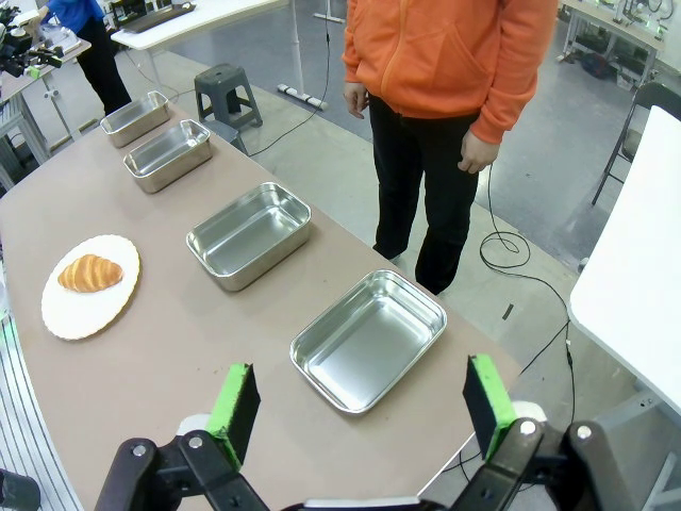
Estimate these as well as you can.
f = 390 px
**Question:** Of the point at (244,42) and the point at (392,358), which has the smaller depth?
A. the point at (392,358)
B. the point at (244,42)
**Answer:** A

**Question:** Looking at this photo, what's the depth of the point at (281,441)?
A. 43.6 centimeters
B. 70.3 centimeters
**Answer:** A

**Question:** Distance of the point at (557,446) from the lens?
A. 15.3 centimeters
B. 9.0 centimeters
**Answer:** B

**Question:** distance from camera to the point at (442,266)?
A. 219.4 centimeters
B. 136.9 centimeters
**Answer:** B

